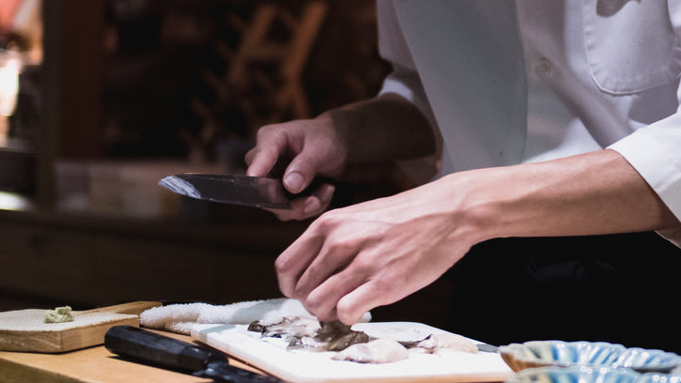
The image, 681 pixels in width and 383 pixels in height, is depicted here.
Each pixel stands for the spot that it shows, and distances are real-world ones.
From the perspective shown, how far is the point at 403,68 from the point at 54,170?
3.45 m

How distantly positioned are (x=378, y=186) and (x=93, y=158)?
136cm

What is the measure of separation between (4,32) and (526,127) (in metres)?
4.94

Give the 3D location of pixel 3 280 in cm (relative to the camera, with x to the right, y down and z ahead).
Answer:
(-136, 36, 540)

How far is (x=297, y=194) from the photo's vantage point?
1.77 m

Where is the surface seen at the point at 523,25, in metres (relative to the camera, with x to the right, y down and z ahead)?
(0.25, -0.22, 1.73)

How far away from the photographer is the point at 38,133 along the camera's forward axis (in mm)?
5640

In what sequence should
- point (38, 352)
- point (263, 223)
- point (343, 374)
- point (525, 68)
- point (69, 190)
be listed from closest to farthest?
point (343, 374), point (38, 352), point (525, 68), point (263, 223), point (69, 190)

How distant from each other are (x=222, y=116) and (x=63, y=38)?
72 cm

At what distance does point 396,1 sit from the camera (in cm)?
199

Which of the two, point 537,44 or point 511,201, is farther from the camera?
point 537,44

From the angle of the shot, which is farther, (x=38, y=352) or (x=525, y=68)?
(x=525, y=68)

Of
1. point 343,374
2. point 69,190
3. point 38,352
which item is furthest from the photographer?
point 69,190

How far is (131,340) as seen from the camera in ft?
4.66

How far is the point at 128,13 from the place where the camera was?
6.45 metres

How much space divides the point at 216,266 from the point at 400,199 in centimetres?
294

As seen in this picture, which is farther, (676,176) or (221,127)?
(221,127)

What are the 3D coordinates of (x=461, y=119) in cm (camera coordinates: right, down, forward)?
(17, -10, 185)

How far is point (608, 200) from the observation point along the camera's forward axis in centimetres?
137

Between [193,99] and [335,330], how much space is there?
4390 mm

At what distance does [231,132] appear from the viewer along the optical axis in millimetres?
5357

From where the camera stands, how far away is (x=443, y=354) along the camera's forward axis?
4.53ft

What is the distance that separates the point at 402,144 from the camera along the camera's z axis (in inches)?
82.2
